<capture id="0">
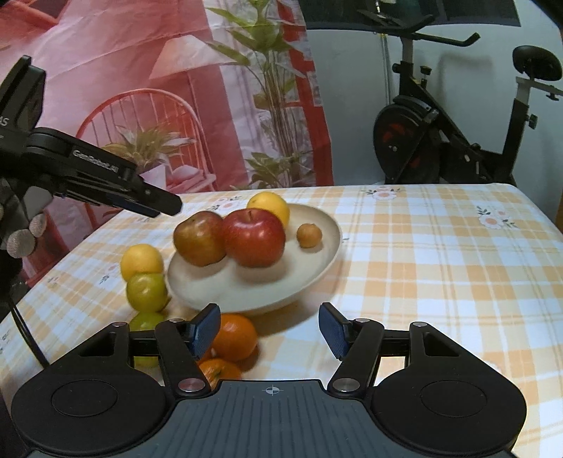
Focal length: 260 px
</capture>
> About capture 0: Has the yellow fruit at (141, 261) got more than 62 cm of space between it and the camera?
no
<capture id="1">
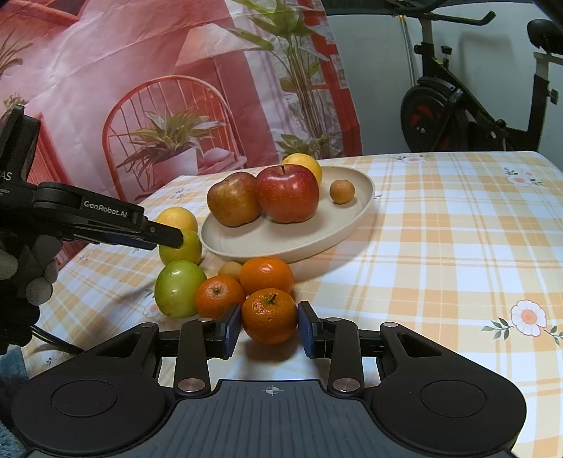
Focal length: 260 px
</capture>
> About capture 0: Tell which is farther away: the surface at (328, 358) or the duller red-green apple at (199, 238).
the duller red-green apple at (199, 238)
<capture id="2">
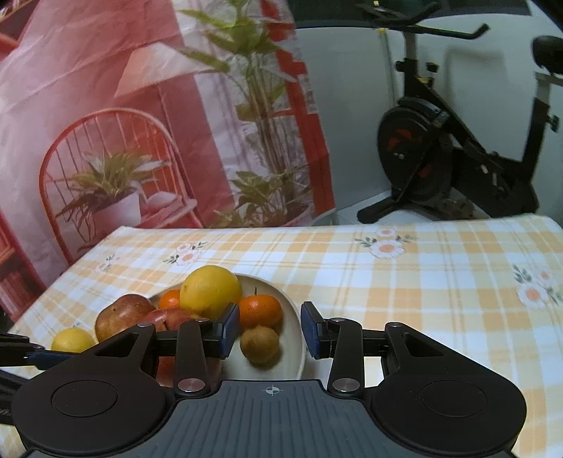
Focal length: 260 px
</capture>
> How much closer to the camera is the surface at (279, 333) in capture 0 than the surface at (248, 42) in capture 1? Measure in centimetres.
45.4 cm
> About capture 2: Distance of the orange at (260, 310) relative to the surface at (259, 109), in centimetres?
70.7 cm
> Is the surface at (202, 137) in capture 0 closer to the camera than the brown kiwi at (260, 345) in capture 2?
no
